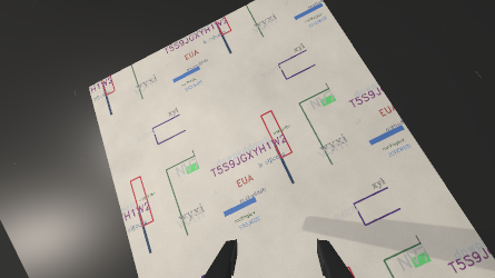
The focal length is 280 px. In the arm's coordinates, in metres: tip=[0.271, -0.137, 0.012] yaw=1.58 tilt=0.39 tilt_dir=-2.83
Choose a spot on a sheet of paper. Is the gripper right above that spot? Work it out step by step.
Sheet of paper: at (284, 172)
Going straight down, the gripper lands at: (282, 234)
Error right in the picture ≈ 0.003 m
Error up in the picture ≈ 0.039 m
Picture right, in the arm's axes = (cos(yaw), sin(yaw)) = (cos(1.58), sin(1.58)) = (-0.009, 1.000)
Picture up, in the arm's axes = (-sin(yaw), cos(yaw)) = (-1.000, -0.009)
Move = error right × picture right + error up × picture up = 0.003 × (-0.009, 1.000) + 0.039 × (-1.000, -0.009) = (-0.039, 0.003) m
Target = tip + move = (0.271, -0.137) + (-0.039, 0.003) = (0.232, -0.134) m
Length of the move = √((-0.039)² + 0.003²) = 0.039 m
Lined up (within 0.02 m)? 0.039 ≥ 0.02, so no
